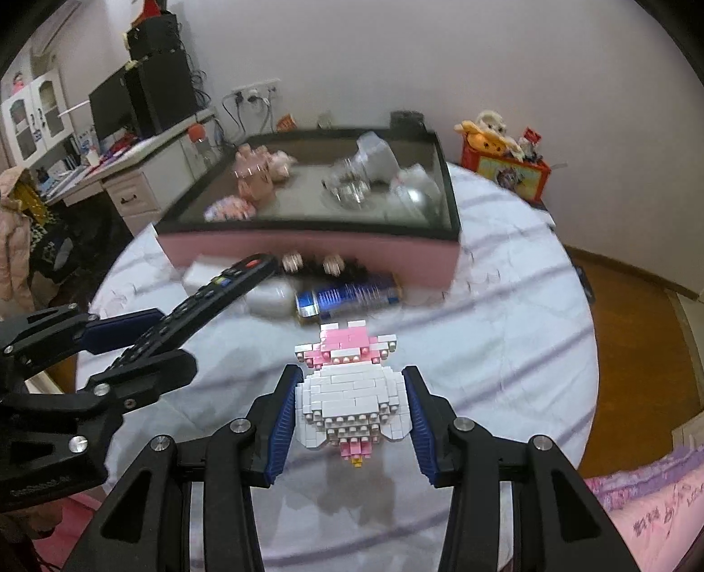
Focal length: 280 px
The real-world distance between the point at (515, 266) and the point at (356, 138) is approximately 26.8cm.
The point at (239, 89) sits 95.1cm from the camera.
In camera coordinates, the point at (470, 339) has a depth of 18.4cm.
From where the picture was taken, the point at (515, 266) is about 22.8cm away.
When the point at (284, 128) and the point at (379, 349) are compared by camera distance, the farther is the point at (284, 128).
